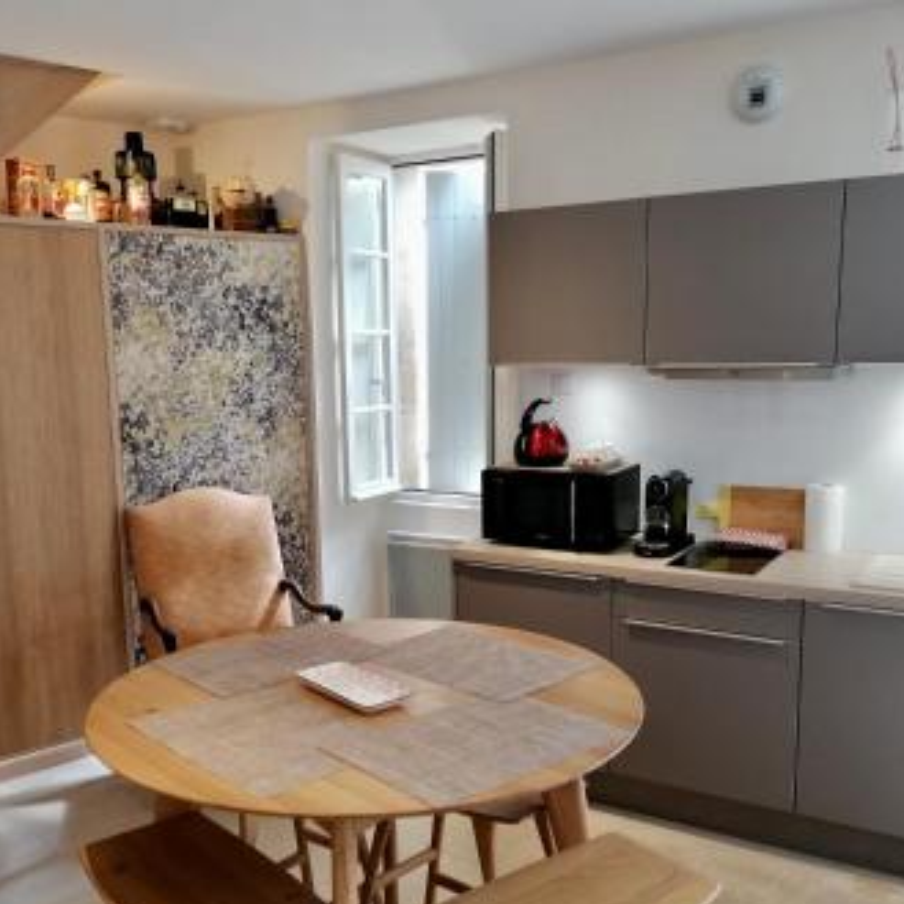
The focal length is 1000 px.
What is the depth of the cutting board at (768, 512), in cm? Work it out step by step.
Edges: (721, 516), (805, 516)
Physical size ≈ 28.8 cm
Apparent size = 805 - 721 = 84 px
Depth = focal length × physical size / apparent size = 1000 × 28.8 / 84 = 342.9 cm
